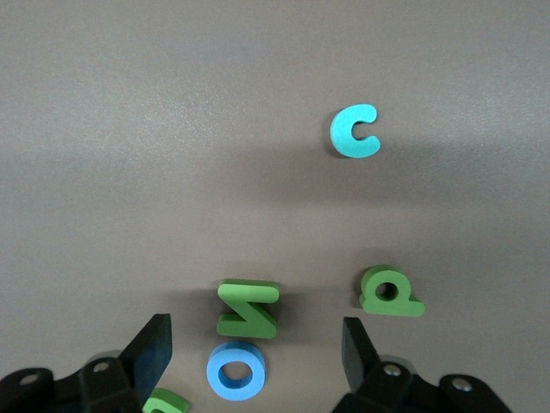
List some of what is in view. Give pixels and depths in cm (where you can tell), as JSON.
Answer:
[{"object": "green Z-shaped letter", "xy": [247, 308], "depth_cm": 17.5}, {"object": "blue ring letter", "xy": [235, 371]}, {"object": "green P-shaped letter", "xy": [390, 292], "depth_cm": 17.8}]

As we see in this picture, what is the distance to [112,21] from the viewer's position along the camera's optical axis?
157 millimetres

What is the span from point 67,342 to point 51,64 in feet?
0.489

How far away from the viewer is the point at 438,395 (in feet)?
0.333

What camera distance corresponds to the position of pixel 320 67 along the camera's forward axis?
15.9cm

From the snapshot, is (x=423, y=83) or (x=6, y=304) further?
(x=6, y=304)

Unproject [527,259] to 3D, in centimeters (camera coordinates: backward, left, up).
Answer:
(-17.5, -13.3, -2.6)

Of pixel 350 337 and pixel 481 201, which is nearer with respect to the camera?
pixel 350 337

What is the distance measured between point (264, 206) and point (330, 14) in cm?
9.7

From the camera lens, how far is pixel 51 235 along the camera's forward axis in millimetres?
176

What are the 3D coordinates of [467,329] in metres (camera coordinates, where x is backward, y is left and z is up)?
(-0.183, -0.105, -0.066)

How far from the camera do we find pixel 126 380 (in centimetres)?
9.9

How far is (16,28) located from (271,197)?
0.477 ft

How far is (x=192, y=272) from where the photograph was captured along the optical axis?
0.179 meters

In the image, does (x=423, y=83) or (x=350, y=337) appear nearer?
(x=350, y=337)

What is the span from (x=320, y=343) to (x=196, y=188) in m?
0.109

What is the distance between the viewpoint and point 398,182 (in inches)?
6.65

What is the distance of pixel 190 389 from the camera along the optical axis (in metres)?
0.193
